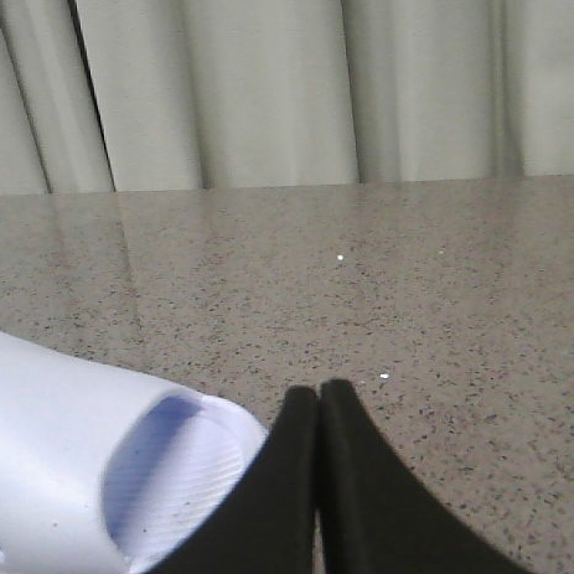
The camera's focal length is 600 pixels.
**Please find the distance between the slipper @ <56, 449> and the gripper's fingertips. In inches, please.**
5 in

